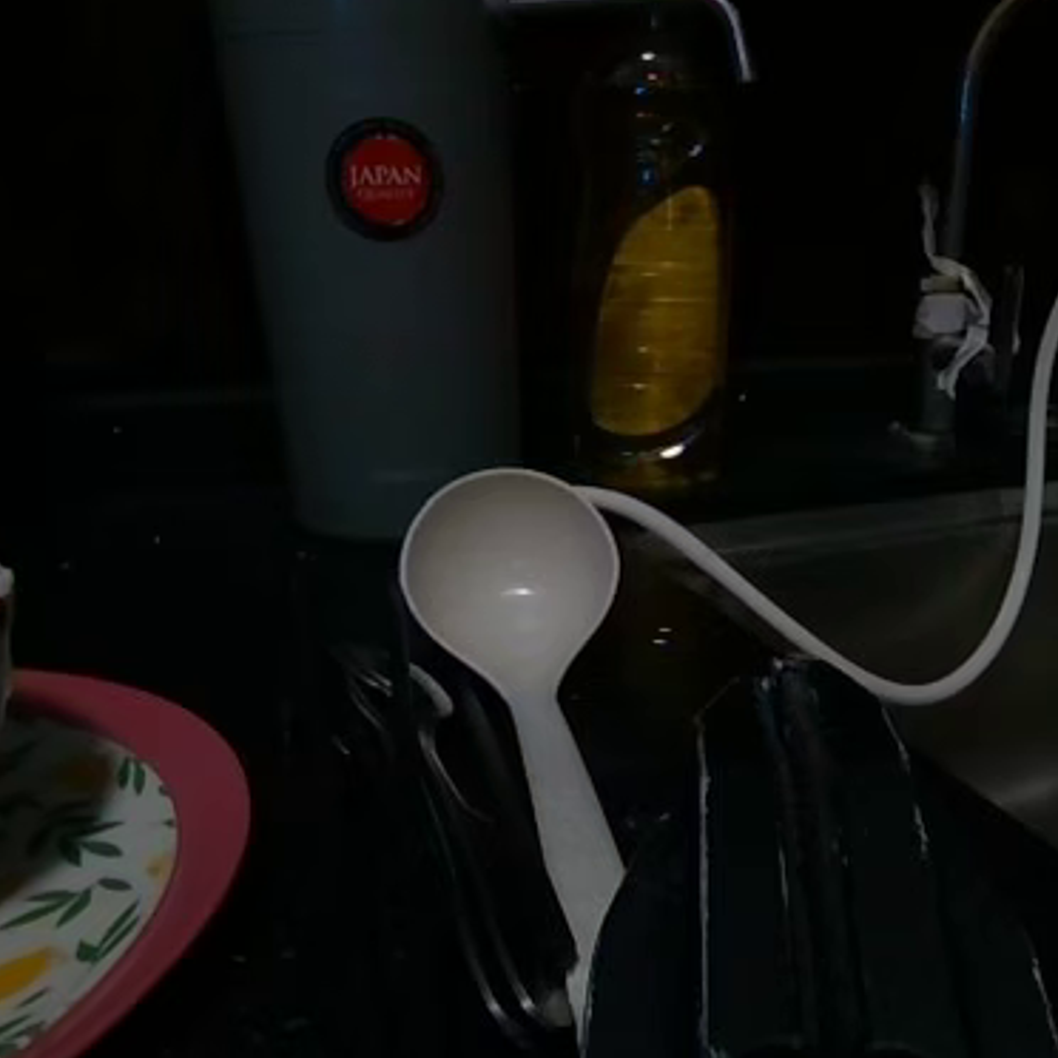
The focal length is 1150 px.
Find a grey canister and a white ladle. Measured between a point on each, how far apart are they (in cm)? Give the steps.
Grey canister: at (362, 66), depth: about 44.8 cm
White ladle: at (507, 564), depth: about 38.8 cm
Difference in the image plane: about 20.3 cm
Depth difference = 44.8 - 38.8 = 6.0 cm
Total distance = sqrt(difference in the image plane^2 + depth difference^2) = sqrt(20.3^2 + 6.0^2) = 21.2 cm
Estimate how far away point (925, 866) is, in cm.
7.9
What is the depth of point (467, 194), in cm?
48.2
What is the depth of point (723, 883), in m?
0.08
